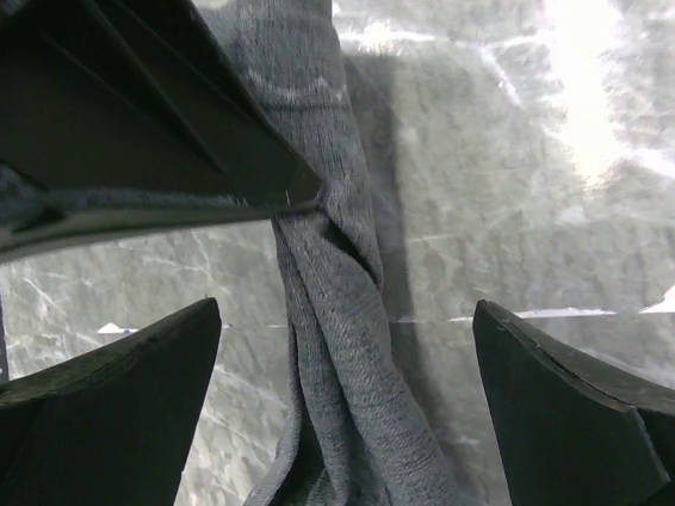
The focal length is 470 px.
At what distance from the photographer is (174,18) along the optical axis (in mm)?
110

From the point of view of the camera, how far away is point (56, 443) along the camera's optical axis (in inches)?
2.89

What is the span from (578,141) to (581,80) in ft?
0.075

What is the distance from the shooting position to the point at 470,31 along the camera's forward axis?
0.624 feet

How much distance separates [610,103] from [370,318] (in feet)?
0.398

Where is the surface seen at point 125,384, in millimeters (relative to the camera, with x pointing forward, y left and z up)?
(94, 42, -26)

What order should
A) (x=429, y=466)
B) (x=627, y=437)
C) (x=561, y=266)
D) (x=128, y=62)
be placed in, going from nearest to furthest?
(x=627, y=437) < (x=128, y=62) < (x=429, y=466) < (x=561, y=266)

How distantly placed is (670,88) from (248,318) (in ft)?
0.688

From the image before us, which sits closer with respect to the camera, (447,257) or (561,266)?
(561,266)

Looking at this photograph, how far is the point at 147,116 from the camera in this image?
0.105 metres

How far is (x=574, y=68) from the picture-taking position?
17.3 cm

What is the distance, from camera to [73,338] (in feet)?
1.036

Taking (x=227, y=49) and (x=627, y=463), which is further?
(x=227, y=49)

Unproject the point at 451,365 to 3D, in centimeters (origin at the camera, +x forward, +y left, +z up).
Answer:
(20.1, -5.0, -4.9)

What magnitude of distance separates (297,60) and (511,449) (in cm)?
11.9

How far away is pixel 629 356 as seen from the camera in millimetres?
170

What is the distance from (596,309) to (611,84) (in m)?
0.085

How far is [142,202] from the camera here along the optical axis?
3.76 inches

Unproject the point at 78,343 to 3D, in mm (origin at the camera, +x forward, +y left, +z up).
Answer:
(314, 170, -59)

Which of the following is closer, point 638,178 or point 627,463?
point 627,463

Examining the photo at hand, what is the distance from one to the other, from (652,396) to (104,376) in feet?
0.311

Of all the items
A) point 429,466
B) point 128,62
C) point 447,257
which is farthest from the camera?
point 447,257

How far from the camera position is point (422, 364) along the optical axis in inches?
8.15
